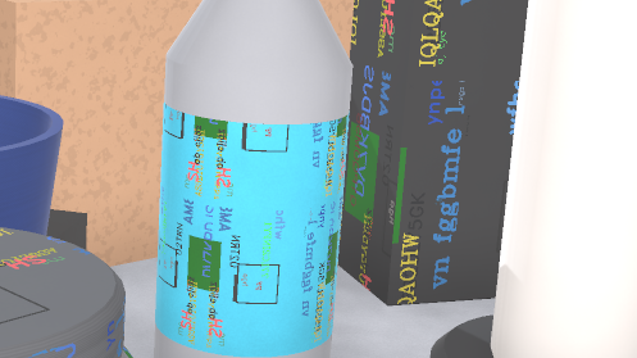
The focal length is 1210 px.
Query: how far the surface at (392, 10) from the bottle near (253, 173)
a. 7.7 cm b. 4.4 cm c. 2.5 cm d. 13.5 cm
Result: d
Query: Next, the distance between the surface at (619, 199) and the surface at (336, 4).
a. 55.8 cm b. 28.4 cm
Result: b
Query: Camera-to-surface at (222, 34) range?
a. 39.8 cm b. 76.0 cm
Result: a
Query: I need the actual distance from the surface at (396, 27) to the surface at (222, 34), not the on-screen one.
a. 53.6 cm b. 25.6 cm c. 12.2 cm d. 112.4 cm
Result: c
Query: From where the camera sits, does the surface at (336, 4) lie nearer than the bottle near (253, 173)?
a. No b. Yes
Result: a
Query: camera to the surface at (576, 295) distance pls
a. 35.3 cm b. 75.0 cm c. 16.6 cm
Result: a
